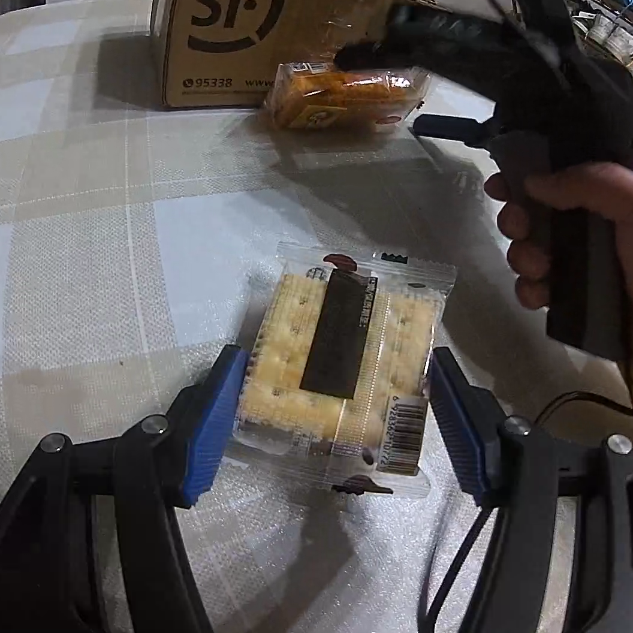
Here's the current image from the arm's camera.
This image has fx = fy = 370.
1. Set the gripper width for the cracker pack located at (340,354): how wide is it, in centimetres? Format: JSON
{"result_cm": 5.8}
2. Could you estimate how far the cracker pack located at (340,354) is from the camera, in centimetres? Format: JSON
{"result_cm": 11.9}
